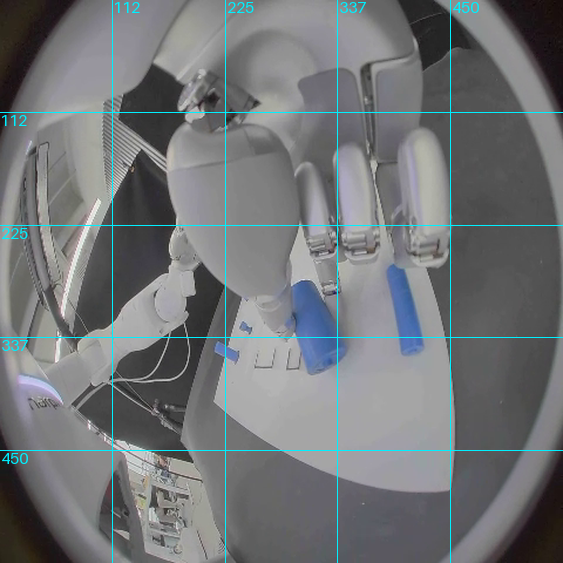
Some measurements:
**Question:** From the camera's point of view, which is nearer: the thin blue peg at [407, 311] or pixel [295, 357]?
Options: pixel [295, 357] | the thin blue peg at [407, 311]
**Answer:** the thin blue peg at [407, 311]

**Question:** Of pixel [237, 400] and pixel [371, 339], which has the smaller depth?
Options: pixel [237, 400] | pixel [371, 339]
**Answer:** pixel [371, 339]

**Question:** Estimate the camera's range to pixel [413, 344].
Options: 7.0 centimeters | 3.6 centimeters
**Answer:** 7.0 centimeters

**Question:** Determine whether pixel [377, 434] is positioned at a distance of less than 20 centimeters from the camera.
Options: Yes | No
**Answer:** Yes

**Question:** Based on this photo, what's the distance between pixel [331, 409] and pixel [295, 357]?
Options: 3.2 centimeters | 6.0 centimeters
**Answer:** 6.0 centimeters

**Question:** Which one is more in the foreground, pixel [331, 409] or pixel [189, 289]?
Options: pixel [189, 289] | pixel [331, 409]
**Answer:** pixel [331, 409]

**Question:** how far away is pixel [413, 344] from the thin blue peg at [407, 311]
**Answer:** 1.7 centimeters

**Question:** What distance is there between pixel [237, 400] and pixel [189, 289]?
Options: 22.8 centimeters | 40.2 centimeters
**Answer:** 22.8 centimeters

